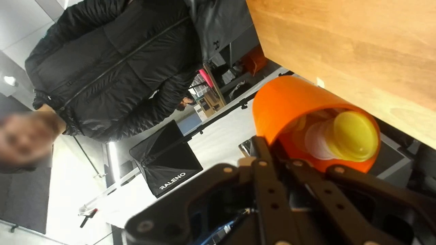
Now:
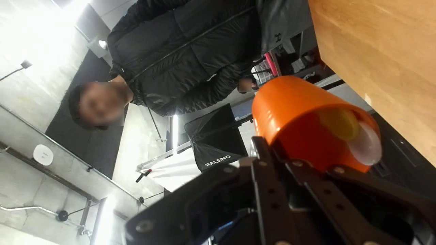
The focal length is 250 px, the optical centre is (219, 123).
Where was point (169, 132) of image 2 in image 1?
[107, 166]
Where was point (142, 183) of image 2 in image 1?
[87, 229]
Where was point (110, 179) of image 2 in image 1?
[44, 234]
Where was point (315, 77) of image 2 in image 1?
[246, 85]
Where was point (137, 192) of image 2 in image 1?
[82, 240]
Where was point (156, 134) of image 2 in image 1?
[93, 170]
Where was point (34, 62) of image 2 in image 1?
out of view
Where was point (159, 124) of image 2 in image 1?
[94, 159]
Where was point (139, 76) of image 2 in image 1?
[71, 102]
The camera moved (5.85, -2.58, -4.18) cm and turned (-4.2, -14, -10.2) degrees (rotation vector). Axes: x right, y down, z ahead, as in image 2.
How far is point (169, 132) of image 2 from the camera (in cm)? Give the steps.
Match in image 1: (107, 166)
Lens distortion: small
Corrected for the turn = (107, 166) rotated by (4.2, 14, 10.2) degrees = (171, 131)
Disparity in x = 171 - 169 = 2 px, too small to triangulate
Estimated depth ~ 499.8 cm
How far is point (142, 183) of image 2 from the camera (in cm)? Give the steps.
Match in image 1: (87, 229)
Lens distortion: small
Corrected for the turn = (87, 229) rotated by (4.2, 14, 10.2) degrees = (147, 182)
Disparity in x = 147 - 142 = 5 px, too small to triangulate
Estimated depth ~ 398.5 cm
